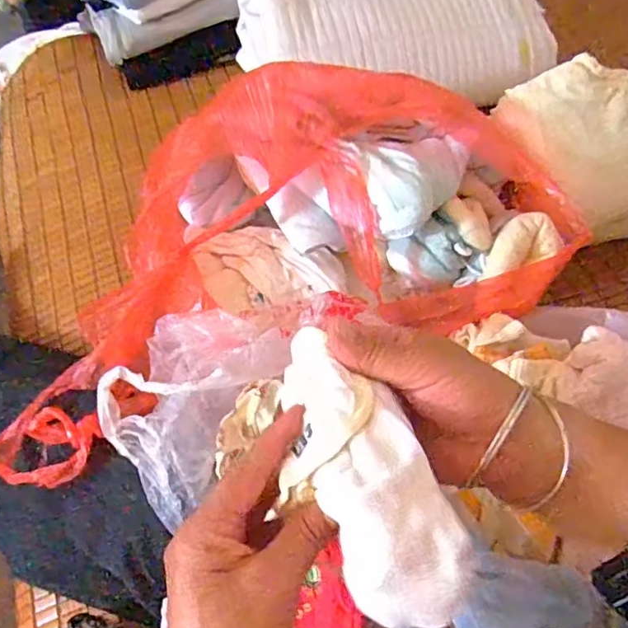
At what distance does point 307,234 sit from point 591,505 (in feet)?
1.14

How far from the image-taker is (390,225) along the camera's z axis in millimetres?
522

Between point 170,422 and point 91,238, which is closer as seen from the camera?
point 170,422

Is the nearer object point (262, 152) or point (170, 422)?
point (170, 422)

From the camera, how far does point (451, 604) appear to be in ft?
0.81

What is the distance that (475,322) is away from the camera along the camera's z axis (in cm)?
54.0

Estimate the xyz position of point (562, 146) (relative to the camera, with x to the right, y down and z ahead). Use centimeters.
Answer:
(25.6, -17.3, 60.2)

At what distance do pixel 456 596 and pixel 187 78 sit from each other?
0.85 m

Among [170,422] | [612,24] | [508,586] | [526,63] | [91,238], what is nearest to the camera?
[508,586]

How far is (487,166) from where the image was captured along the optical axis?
604 mm

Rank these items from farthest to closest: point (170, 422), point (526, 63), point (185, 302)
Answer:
point (526, 63)
point (185, 302)
point (170, 422)

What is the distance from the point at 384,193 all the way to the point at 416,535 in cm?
34.1

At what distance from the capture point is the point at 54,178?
0.82 meters

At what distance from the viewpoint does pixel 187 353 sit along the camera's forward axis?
467 mm

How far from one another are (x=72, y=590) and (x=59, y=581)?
1.7 cm

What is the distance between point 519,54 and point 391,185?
44.7cm

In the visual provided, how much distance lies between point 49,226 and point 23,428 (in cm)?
36.0

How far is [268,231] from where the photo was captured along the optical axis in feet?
2.00

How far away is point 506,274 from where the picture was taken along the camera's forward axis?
545mm

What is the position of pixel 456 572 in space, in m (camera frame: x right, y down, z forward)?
(0.062, 0.113, 0.245)

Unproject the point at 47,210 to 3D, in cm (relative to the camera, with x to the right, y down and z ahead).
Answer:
(-37.5, -14.5, 80.0)

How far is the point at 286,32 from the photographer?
2.452 ft
